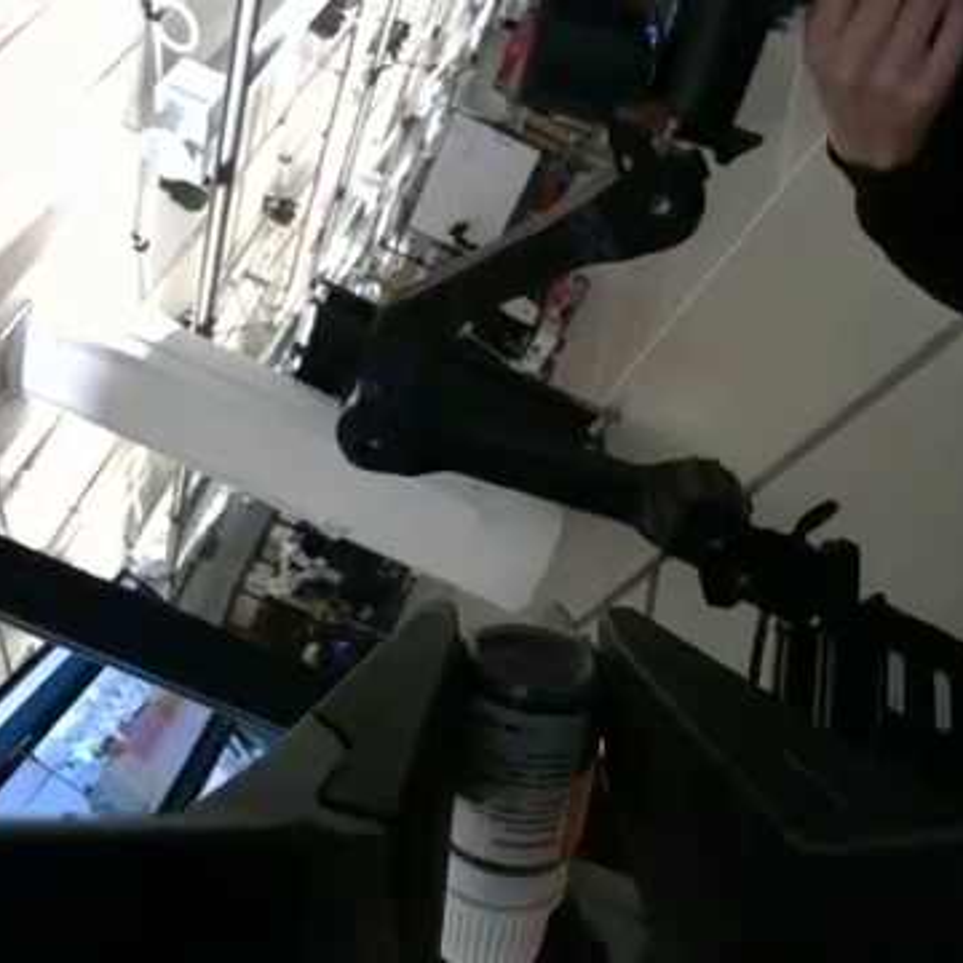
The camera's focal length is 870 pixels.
How far is the small jar seen at column 514, row 779 from the tool's pointing line, up or down, in the wrist camera image? Give it in metres. Count up as positive. Answer: -0.008
Estimate the left/right move needed to align the gripper with the small jar seen at column 514, row 779. Give it in metres. Count right as positive. Answer: -0.003
